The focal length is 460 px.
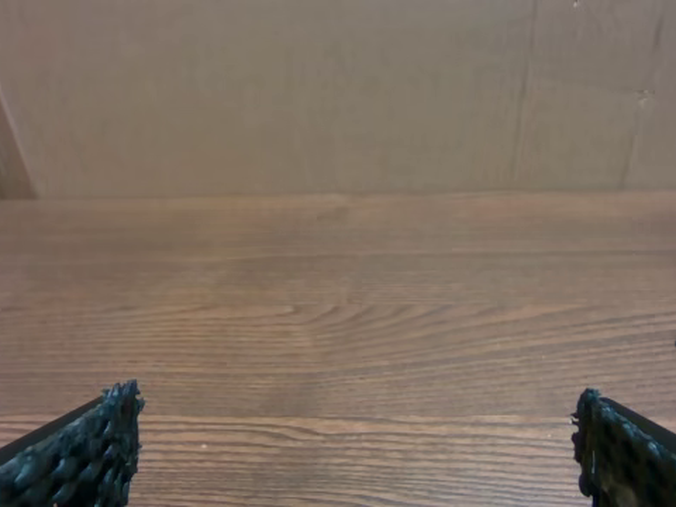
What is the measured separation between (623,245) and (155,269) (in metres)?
0.487

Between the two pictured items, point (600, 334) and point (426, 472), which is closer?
point (426, 472)

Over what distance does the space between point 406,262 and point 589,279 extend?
0.566 feet

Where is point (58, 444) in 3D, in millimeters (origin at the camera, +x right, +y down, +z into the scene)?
(-43, 29, 72)

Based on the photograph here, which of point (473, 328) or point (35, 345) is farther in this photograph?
point (35, 345)

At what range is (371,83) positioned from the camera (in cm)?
55.8

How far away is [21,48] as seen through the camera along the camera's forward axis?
578mm

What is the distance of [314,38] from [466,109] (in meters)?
0.202

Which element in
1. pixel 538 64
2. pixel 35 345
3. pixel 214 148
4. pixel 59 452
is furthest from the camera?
pixel 214 148

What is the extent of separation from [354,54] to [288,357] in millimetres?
373

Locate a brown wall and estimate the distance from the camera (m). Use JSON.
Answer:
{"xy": [333, 85], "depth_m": 0.563}

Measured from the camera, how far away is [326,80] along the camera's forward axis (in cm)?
56.1

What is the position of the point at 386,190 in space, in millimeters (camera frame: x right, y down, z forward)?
(67, -85, 620)

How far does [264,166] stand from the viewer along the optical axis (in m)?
0.621

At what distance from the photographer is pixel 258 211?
1.944ft

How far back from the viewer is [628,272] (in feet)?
1.374

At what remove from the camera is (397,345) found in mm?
356

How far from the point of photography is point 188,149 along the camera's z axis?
62.0 cm
